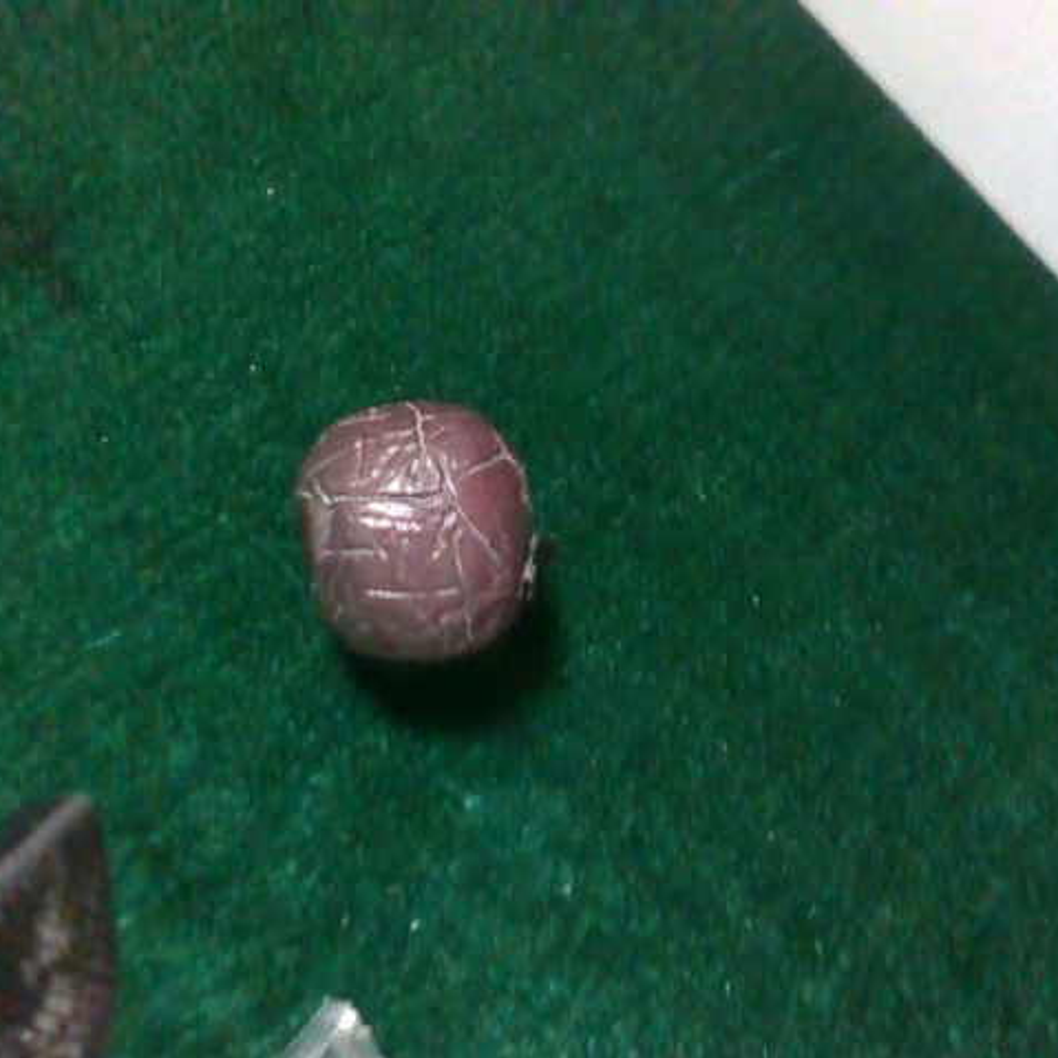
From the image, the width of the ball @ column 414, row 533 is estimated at 5 centimetres.
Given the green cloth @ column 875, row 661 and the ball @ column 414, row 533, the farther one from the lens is the green cloth.
